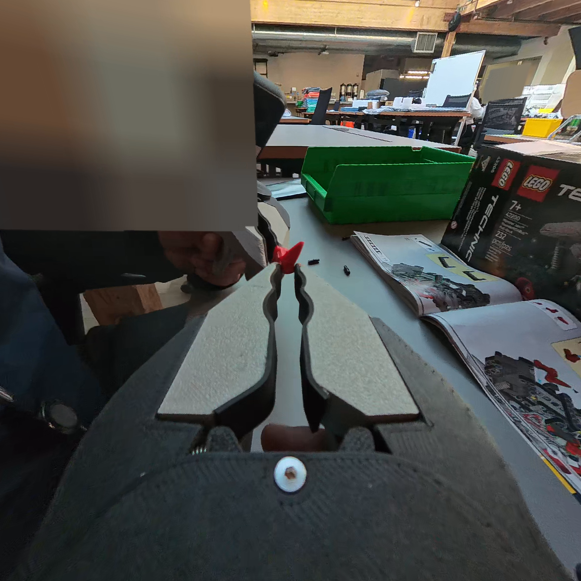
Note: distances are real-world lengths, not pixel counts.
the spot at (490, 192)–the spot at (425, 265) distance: 11.2 centimetres.
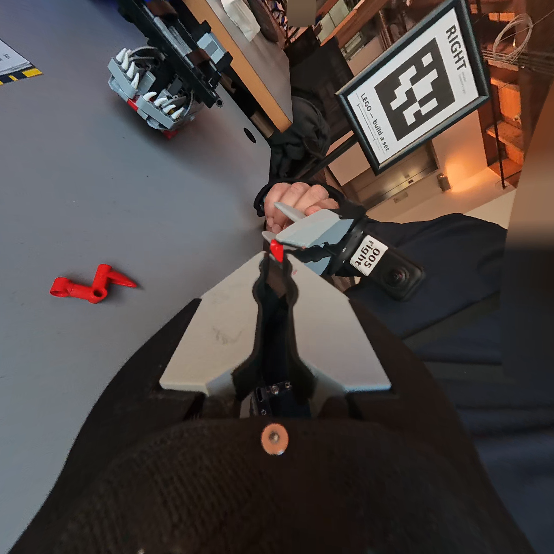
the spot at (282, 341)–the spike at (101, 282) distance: 24.0 centimetres.
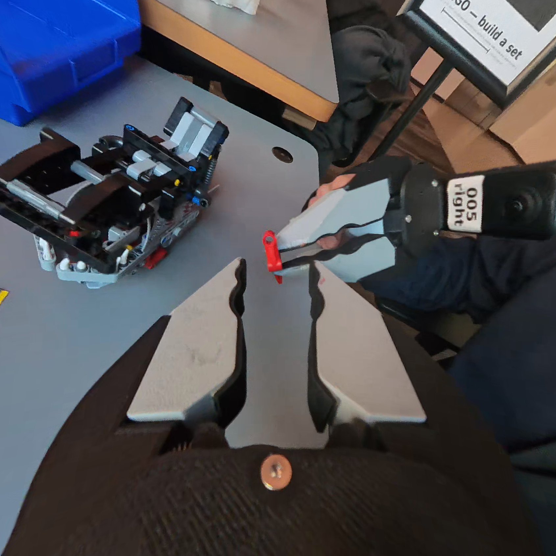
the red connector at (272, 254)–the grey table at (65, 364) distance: 14.6 centimetres.
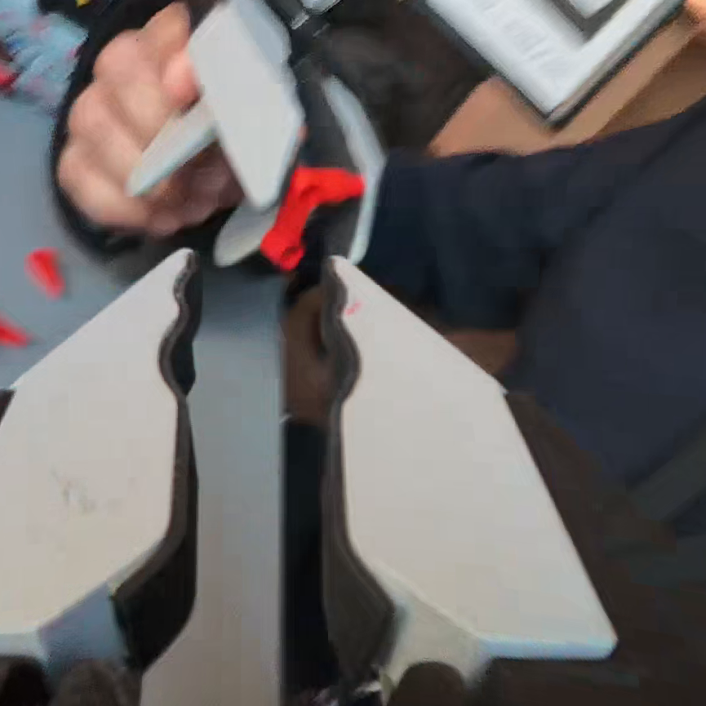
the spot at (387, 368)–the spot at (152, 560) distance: 4.5 centimetres.
